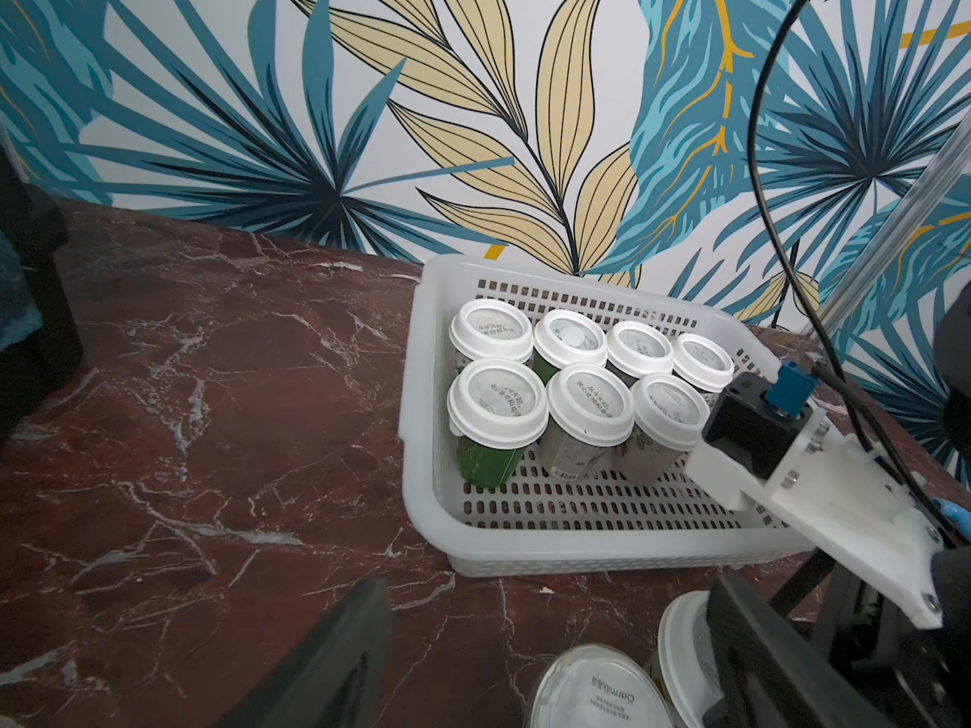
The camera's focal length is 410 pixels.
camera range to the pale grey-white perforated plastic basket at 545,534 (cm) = 19.8
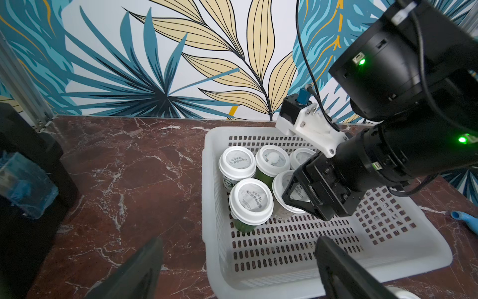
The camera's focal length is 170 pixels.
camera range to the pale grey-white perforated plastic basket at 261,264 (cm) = 27.6
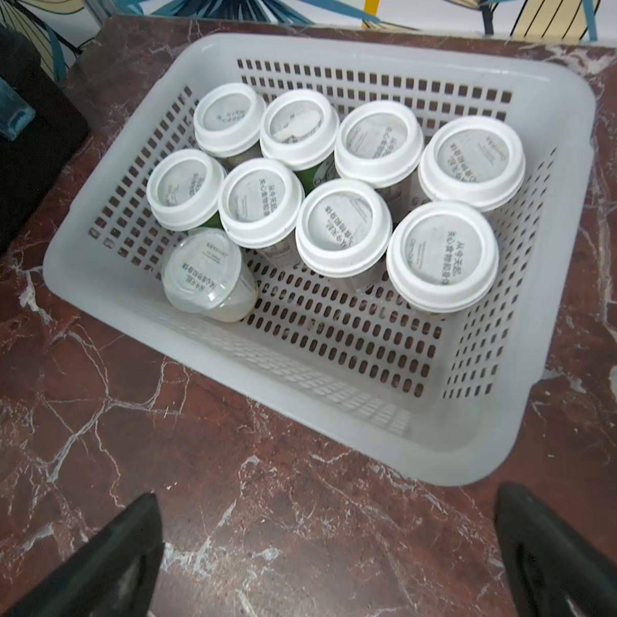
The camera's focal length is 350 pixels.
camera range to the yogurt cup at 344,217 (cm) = 26.2
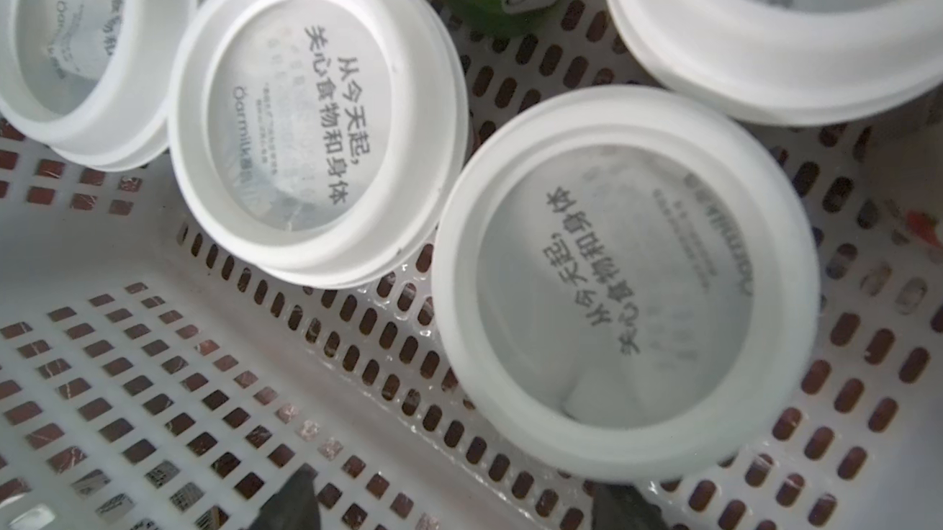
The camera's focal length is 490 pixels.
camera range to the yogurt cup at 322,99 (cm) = 11.3
